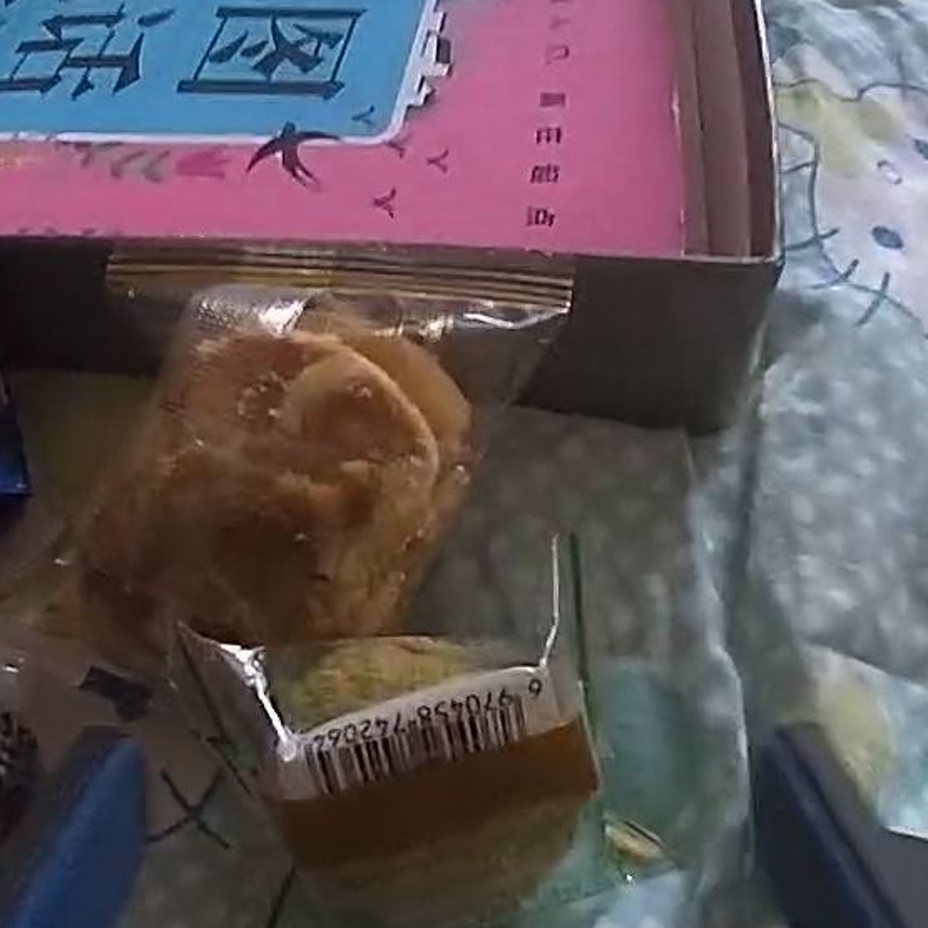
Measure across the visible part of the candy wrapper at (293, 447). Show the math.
Physical span ~ 4.2 cm
Edges: (161, 378), (447, 527)
Span in pixels = sqrt((447 - 161)**2 + (527 - 378)**2) = 322 px
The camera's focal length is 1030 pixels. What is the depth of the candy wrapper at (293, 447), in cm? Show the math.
Distance = focal length * physical span / span in pixels = 1030 * 4.2 / 322 = 13.4 cm
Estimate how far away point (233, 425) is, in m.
0.125
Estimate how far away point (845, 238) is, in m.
0.184
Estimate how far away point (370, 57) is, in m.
0.219
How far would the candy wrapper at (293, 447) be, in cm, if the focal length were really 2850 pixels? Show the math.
Distance = focal length * physical span / span in pixels = 2850 * 4.2 / 322 = 37.2 cm
